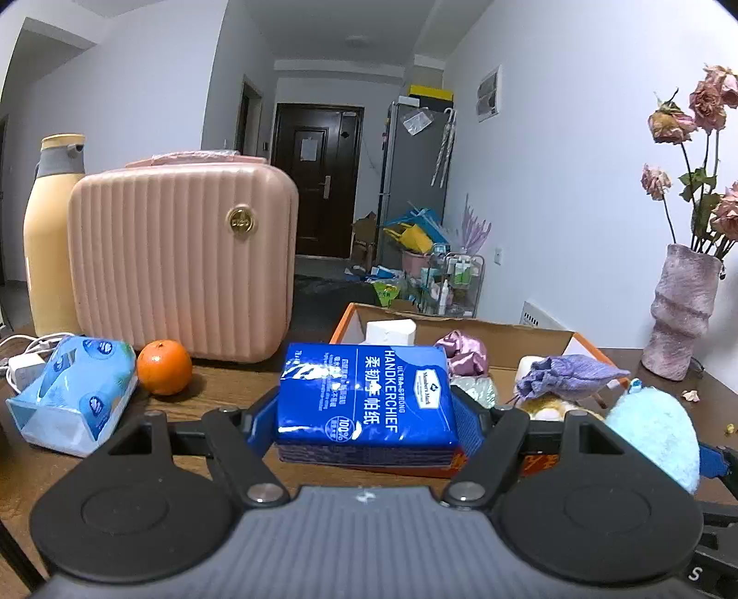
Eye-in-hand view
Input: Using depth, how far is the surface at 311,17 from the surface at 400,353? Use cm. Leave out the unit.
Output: 357.0
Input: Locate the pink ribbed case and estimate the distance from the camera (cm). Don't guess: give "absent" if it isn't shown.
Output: 185,263, 33.2 cm
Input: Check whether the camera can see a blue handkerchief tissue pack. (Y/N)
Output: Y
